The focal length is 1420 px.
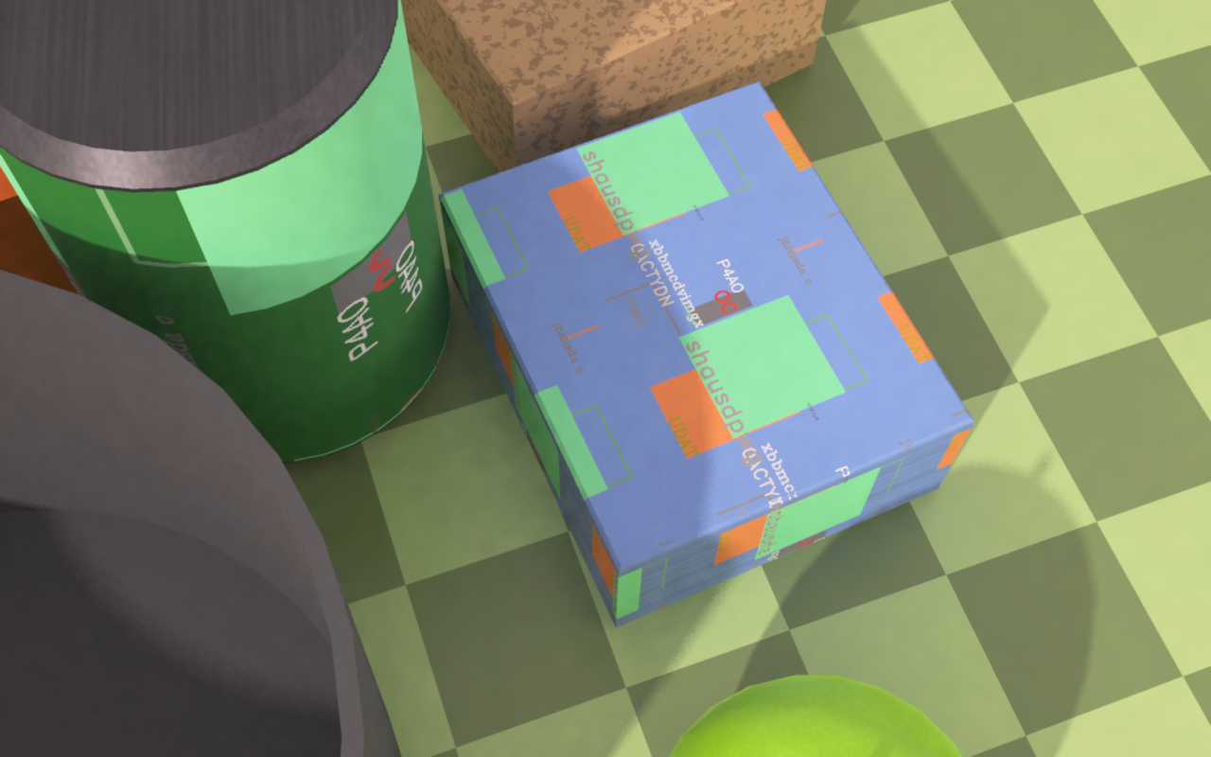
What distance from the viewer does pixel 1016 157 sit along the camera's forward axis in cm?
35.5

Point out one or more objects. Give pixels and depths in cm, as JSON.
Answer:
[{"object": "box", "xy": [697, 348], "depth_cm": 28.8}]

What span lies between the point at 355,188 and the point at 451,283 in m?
0.094

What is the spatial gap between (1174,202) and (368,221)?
0.206 meters

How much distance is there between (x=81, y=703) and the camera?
28.4 cm

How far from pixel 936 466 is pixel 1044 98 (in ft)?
0.395

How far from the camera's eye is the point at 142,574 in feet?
0.973

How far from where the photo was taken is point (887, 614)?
29.8cm

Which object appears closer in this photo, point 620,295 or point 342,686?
point 342,686

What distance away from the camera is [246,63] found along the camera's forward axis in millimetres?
225

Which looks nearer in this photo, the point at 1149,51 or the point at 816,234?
the point at 816,234

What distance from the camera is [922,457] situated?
0.941ft

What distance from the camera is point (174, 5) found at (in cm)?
23.1

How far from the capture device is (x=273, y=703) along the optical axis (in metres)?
0.284

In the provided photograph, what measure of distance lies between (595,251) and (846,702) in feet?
0.359

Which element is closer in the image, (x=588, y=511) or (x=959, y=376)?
(x=588, y=511)

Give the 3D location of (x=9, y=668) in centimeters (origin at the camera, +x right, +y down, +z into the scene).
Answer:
(-12.0, 5.9, 28.7)

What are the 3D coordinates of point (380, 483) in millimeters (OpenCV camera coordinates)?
(-49, 23, 311)
